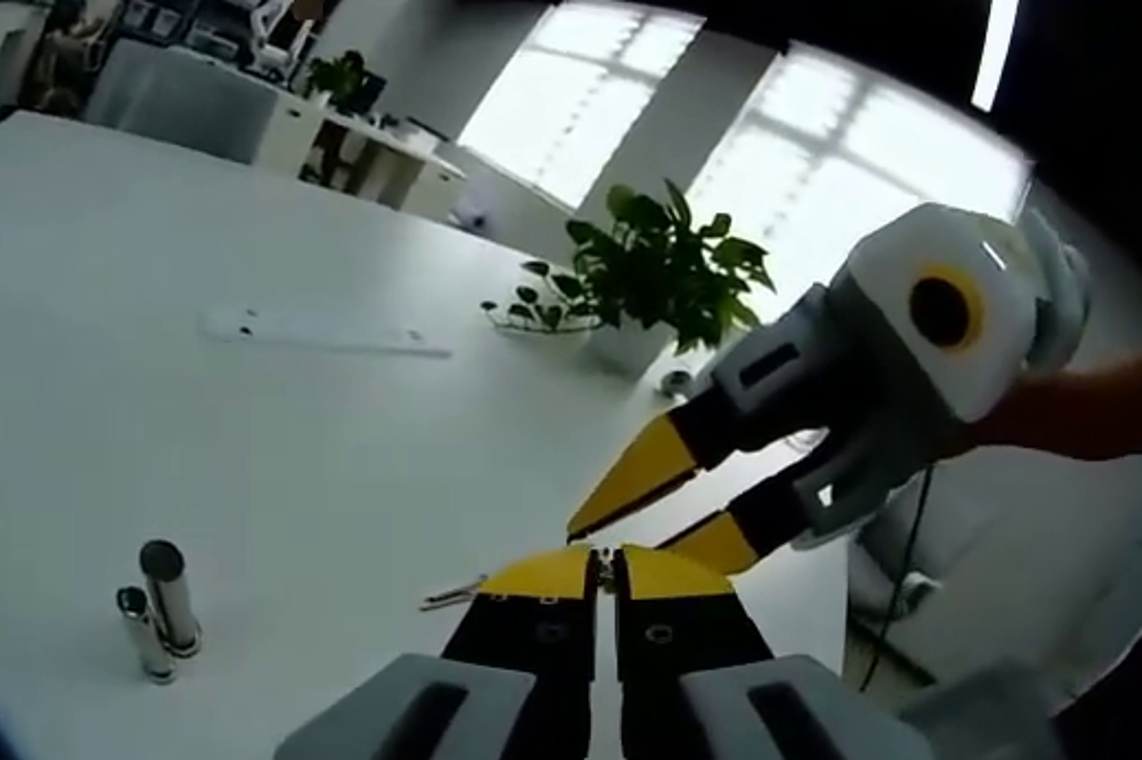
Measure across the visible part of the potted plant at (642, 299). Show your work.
Physical size ~ 32.3 cm
Endpoints: (567, 222), (690, 348)
Size in the image = sqrt((690 - 567)**2 + (348 - 222)**2) = 176 px
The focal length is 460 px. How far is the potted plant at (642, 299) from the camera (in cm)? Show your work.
Distance = focal length * physical size / size in the image = 460 * 32.3 / 176 = 84.4 cm
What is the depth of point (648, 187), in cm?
281.0
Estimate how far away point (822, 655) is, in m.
0.365
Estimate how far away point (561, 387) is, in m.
0.657
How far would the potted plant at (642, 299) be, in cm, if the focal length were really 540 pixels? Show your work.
Distance = focal length * physical size / size in the image = 540 * 32.3 / 176 = 99.1 cm
